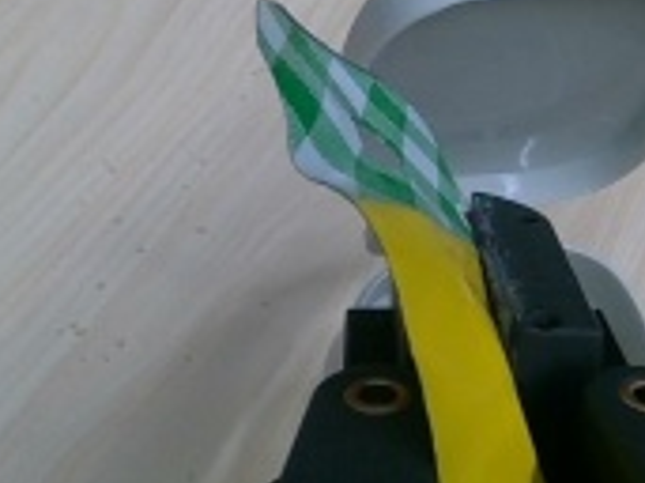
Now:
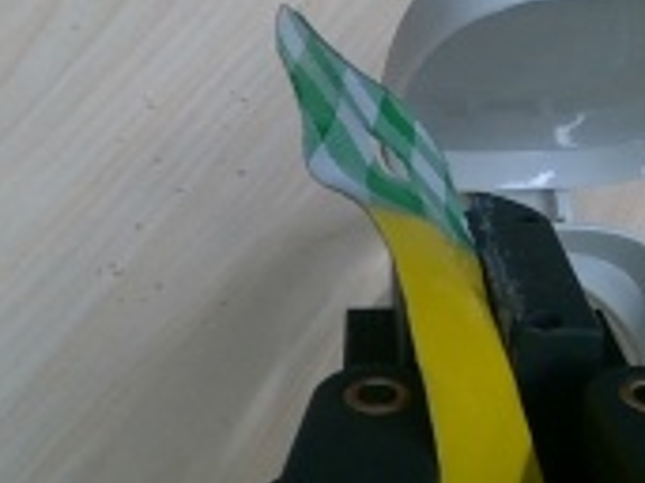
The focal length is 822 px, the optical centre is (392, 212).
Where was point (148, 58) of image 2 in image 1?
[108, 124]
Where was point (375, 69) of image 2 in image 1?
hidden
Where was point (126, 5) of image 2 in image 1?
[86, 76]
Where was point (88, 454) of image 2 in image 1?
out of view
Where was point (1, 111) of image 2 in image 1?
out of view
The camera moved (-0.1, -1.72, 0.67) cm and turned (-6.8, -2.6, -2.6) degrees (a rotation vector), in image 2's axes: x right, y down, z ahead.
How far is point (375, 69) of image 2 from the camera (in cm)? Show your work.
Same point in image 1: hidden, so can't triangulate
Depth ~ 30.6 cm
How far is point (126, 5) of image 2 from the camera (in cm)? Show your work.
Same point in image 1: (86, 76)
Lens distortion: small
Without the rotation = (86, 76) rotated by (6.8, 2.6, 2.6) degrees = (129, -37)
Parallax in y = -37 - 5 = -42 px
Pixels from centre = -37 - 212 = -249 px
Depth = (focal length * move down - pixels from centre * move ahead) / parallax = (822 * (-1.72) - (-249) * 0.67) / (-42) = (-1413.84 - (-166.83)) / (-42) = -1247.01 / (-42) = 29.7 cm
